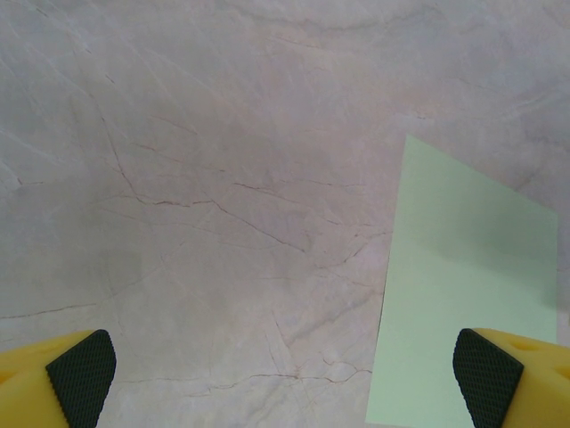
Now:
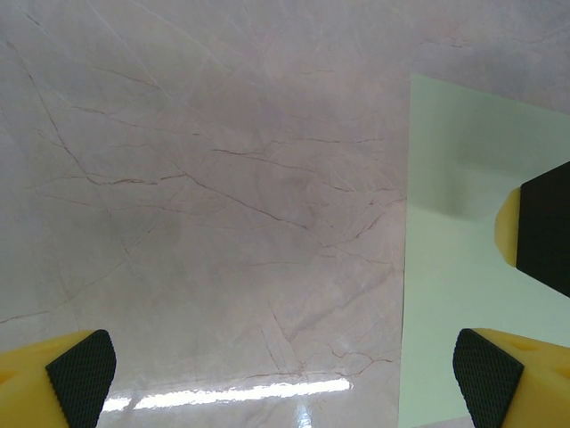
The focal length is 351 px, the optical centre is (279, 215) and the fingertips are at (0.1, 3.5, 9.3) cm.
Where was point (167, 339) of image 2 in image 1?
[189, 336]
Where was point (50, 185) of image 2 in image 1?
[108, 202]
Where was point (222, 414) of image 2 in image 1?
[229, 408]
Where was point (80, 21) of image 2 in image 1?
[143, 82]
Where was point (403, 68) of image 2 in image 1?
[381, 131]
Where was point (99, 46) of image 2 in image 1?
[155, 101]
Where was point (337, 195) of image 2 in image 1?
[329, 227]
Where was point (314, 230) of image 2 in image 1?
[311, 254]
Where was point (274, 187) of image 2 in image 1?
[280, 216]
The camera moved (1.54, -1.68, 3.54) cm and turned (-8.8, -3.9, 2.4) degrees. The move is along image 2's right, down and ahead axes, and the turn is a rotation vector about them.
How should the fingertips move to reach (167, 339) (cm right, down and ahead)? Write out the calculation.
Match in image 1: (189, 336)
Lens distortion: small
Corrected for the turn = (189, 336) rotated by (8.8, 3.9, -2.4) degrees = (221, 280)
Parallax in y = 280 − 339 = -59 px
Pixels from centre = 280 − 215 = 65 px
Depth = (focal length × move down − pixels from centre × move ahead) / parallax = (351 × (-1.68) − 65 × 3.54) / (-59) = (-589.68 − 230.1) / (-59) = -819.78 / (-59) = 13.9 cm
Right of the camera = (x − centre x) × depth / focal length = (167 − 279) × 13.9 / 351 = -4.4 cm
Down from the camera = (y − centre y) × depth / focal length = (339 − 215) × 13.9 / 351 = 4.9 cm
From the fingertips = (right, down, depth) − fingertips = (-4.4, 4.9, 13.9) − (0.1, 3.5, 9.3) = (-4.5, 1.4, 4.6) cm
Would the fingertips close on that exact spot? no
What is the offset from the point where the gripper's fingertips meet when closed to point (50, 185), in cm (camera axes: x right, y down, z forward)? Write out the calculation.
Match in image 1: (108, 202)
Lens distortion: small
Corrected for the turn = (108, 202) rotated by (8.8, 3.9, -2.4) degrees = (133, 155)
Parallax in x = 133 − 50 = 83 px
Pixels from centre = 133 − 279 = -146 px
Depth = (focal length × move right − pixels from centre × move ahead) / parallax = (351 × 1.54 − (-146) × 3.54) / 83 = (540.54 − (-516.84)) / 83 = 1057.38 / 83 = 12.7 cm
Right of the camera = (x − centre x) × depth / focal length = (50 − 279) × 12.7 / 351 = -8.3 cm
Down from the camera = (y − centre y) × depth / focal length = (185 − 215) × 12.7 / 351 = -1.1 cm
From the fingertips = (right, down, depth) − fingertips = (-8.3, -1.1, 12.7) − (0.1, 3.5, 9.3) = (-8.4, -4.6, 3.4) cm
Would the fingertips close on that exact spot? no
